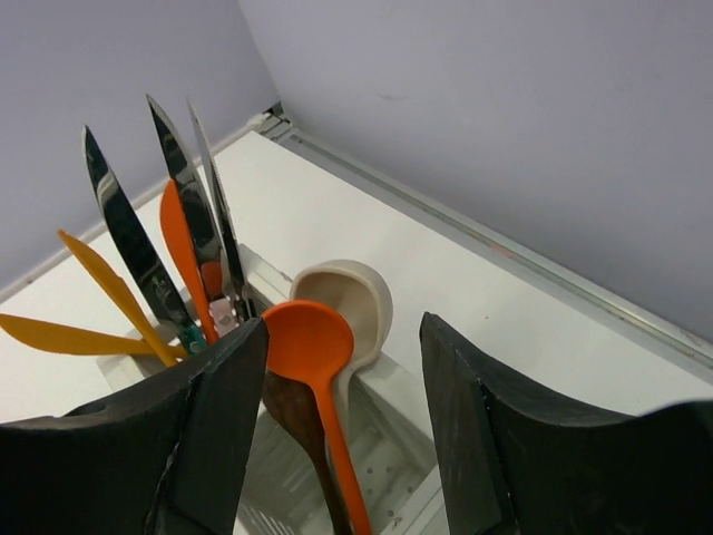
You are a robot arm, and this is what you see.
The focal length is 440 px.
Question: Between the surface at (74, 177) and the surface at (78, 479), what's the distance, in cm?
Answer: 59.6 centimeters

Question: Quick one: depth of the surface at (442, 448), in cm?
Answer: 11.4 centimeters

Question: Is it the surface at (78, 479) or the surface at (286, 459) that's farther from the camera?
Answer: the surface at (286, 459)

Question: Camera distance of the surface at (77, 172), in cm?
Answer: 53.7 centimeters

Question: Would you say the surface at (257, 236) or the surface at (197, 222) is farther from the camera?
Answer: the surface at (257, 236)

